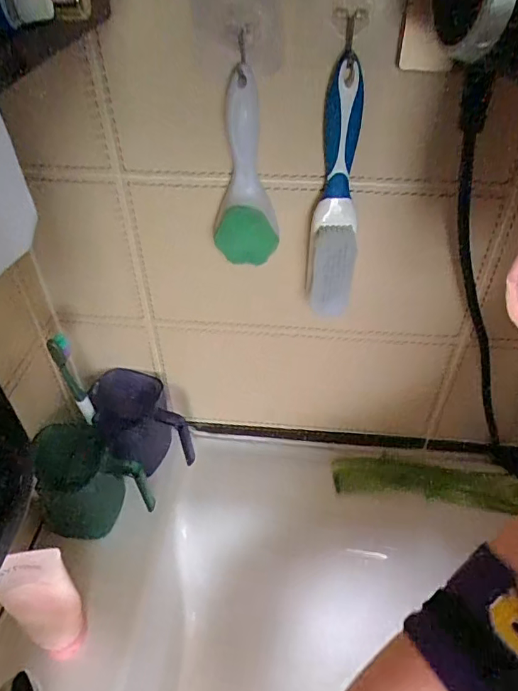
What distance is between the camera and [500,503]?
0.55m

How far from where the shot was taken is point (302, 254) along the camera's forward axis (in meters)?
0.44

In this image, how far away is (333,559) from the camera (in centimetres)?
56.1

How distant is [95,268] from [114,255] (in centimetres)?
2.7

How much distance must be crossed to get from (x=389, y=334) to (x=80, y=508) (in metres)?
0.35

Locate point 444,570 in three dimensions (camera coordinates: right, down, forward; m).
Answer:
(0.203, 0.245, 0.549)

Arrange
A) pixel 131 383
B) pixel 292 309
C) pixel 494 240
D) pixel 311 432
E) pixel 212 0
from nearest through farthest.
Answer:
pixel 212 0, pixel 494 240, pixel 292 309, pixel 131 383, pixel 311 432

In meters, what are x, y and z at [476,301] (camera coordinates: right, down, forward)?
(0.191, -0.038, 0.440)

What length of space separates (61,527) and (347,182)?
1.356ft

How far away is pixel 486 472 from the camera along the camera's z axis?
0.57 m

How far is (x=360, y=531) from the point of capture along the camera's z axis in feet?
1.85

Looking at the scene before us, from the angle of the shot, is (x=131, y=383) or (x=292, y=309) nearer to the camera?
(x=292, y=309)

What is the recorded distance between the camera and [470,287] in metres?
0.43

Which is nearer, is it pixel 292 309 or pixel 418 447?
pixel 292 309

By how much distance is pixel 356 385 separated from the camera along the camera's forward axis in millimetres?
532

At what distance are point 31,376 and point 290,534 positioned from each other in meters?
0.32

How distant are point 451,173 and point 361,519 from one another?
1.244ft

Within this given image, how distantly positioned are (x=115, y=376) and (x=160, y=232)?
7.19 inches

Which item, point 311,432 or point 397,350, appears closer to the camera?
point 397,350

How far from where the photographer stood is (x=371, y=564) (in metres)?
0.56

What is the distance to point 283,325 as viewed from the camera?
19.16 inches

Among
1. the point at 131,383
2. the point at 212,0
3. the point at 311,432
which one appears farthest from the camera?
the point at 311,432

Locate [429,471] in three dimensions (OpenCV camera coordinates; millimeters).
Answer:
(193, 142, 570)
